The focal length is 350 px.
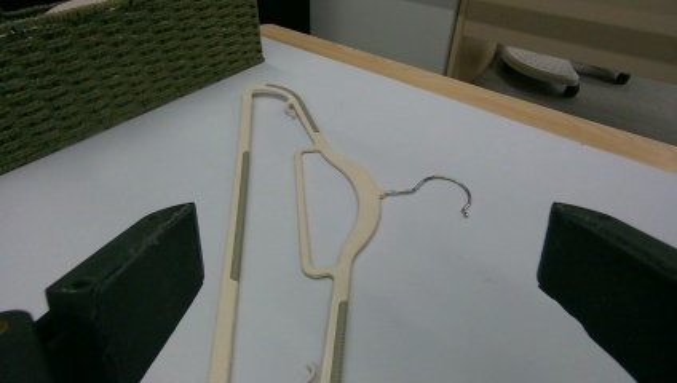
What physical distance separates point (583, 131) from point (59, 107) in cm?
57.8

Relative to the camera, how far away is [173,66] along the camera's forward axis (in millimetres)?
413

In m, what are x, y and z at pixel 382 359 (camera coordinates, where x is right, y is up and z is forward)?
(0.027, -0.101, 0.206)

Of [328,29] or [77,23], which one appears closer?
[77,23]

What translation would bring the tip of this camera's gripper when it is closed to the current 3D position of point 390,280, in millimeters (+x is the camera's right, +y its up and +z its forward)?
(28, -57, 134)

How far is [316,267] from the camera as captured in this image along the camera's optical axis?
0.833 ft

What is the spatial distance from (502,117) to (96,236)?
421 mm

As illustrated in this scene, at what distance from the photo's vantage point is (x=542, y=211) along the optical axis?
293mm

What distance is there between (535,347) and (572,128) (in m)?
0.314

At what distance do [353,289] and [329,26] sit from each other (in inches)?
64.90

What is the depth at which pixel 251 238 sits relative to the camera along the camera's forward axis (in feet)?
0.900

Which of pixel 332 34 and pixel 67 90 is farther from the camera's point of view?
pixel 332 34

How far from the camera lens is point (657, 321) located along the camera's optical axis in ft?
0.206

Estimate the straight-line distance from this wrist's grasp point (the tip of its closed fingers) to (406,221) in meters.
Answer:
0.182

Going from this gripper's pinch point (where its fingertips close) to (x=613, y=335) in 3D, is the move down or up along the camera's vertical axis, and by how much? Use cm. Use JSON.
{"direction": "down", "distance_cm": 2.4}

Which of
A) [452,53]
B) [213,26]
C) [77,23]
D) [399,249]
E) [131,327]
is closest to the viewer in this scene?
[131,327]

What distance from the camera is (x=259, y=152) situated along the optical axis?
0.356m

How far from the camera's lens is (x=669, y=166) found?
36.4 centimetres

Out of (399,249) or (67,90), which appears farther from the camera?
(67,90)

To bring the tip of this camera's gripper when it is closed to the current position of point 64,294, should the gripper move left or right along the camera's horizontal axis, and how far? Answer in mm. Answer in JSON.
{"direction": "left", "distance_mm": 52}

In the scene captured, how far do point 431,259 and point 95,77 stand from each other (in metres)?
0.377

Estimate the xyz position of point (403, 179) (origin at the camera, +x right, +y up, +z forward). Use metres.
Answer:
(0.061, 0.011, 0.324)

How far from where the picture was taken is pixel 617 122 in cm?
148.5

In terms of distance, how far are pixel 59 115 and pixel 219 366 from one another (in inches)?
12.30

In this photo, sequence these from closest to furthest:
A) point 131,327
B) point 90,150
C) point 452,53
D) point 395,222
point 131,327
point 395,222
point 90,150
point 452,53

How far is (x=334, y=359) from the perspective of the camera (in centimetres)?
20.4

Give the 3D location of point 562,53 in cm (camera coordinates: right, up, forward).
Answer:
(80.0, 49.0, 122.3)
